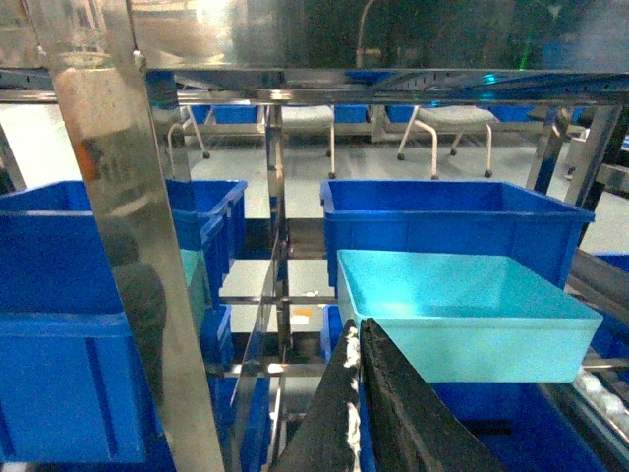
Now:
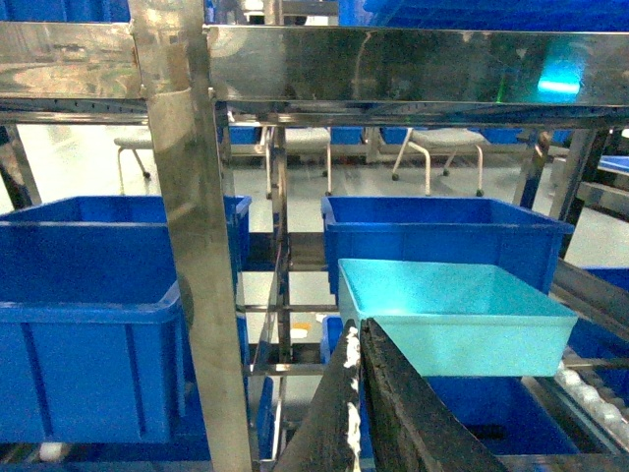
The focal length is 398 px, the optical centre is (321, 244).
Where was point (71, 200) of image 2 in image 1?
[56, 185]
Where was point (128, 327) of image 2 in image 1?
[89, 342]
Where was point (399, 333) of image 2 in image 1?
[400, 334]
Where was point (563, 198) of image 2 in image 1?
[581, 181]
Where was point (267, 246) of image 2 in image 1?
[265, 232]
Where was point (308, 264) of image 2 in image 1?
[308, 251]
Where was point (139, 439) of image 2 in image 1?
[109, 459]
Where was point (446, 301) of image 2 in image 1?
[454, 296]
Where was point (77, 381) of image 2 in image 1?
[36, 399]
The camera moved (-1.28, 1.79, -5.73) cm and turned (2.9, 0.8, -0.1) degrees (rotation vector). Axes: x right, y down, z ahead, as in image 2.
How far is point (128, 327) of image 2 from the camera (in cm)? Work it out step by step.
In image 1: (89, 342)
Lens distortion: small
Corrected for the turn = (89, 342) rotated by (-2.9, -0.8, 0.1) degrees = (78, 364)
Parallax in x = 78 − 128 = -50 px
Pixels from centre = 78 − 321 = -243 px
Depth = (focal length × move right − pixels from centre × move ahead) / parallax = (398 × (-1.28) − (-243) × (-5.73)) / (-50) = (-509.44 − 1392.39) / (-50) = -1901.83 / (-50) = 38.0 cm
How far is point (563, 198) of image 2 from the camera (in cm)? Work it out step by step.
In image 1: (581, 181)
Lens distortion: small
Corrected for the turn = (581, 181) rotated by (-2.9, -0.8, 0.1) degrees = (572, 202)
Parallax in x = 572 − 563 = 9 px, too small to triangulate
Depth ≈ 100.6 cm
